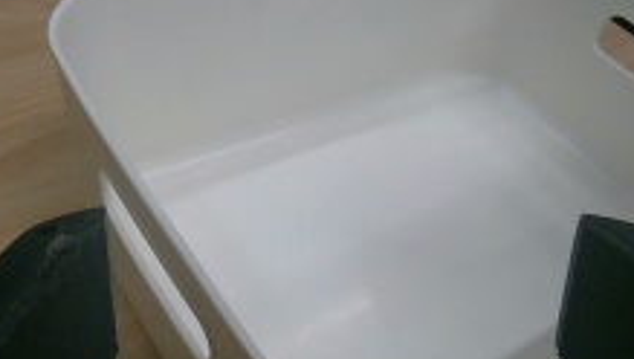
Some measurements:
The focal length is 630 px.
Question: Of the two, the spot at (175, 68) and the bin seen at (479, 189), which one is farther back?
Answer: the bin seen at (479, 189)

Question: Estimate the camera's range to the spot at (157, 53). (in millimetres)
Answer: 253 mm

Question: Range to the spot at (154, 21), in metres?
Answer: 0.245 m

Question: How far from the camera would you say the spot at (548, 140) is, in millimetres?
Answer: 371 mm

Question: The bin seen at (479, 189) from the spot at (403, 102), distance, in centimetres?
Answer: 7.1 cm

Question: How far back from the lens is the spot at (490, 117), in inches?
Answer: 14.8 in

